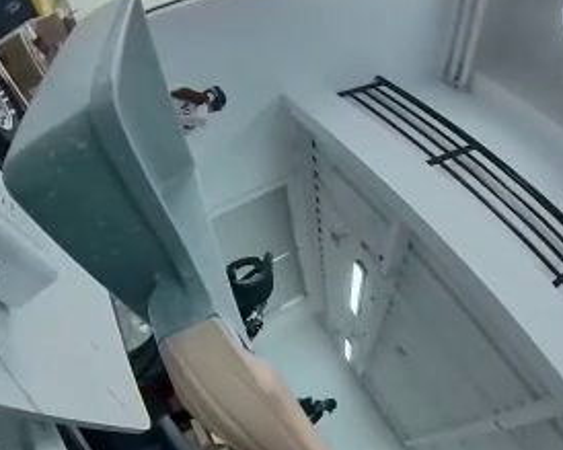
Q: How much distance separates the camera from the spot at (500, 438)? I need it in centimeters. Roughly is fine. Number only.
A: 219
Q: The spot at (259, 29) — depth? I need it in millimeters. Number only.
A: 3031
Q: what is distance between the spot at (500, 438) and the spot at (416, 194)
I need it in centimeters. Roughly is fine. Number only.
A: 268
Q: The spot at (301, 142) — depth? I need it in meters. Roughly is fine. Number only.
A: 4.05
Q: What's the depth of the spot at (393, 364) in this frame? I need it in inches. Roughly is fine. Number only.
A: 169
